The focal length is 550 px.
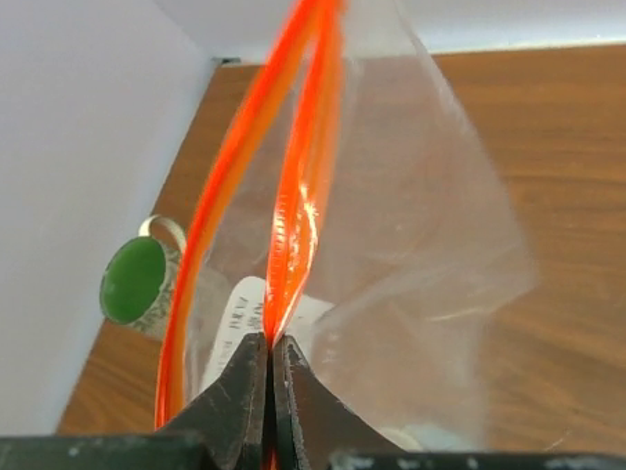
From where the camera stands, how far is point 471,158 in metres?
0.542

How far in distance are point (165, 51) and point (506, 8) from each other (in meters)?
0.476

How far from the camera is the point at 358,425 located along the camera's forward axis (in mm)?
84

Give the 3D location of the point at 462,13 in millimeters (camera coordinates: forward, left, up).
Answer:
(583, -151, 225)

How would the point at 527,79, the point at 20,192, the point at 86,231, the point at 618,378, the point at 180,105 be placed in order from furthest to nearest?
the point at 180,105
the point at 86,231
the point at 20,192
the point at 527,79
the point at 618,378

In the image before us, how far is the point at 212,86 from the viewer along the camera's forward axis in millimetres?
828

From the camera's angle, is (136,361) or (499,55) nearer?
(499,55)

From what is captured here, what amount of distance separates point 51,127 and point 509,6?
1.788 ft

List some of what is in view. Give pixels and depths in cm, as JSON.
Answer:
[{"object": "zipper", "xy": [299, 190], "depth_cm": 13.8}]

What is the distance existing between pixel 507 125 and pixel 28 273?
594 mm

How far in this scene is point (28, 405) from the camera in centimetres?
70.1

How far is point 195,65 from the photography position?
0.850 metres

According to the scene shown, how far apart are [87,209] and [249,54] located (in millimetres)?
320

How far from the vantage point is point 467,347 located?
1.539 ft

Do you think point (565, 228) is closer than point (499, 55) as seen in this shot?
Yes

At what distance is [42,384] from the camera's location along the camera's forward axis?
0.714 metres

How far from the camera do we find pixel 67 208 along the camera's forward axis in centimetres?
71.3

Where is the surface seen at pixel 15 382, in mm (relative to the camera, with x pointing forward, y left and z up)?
(684, 397, -195)
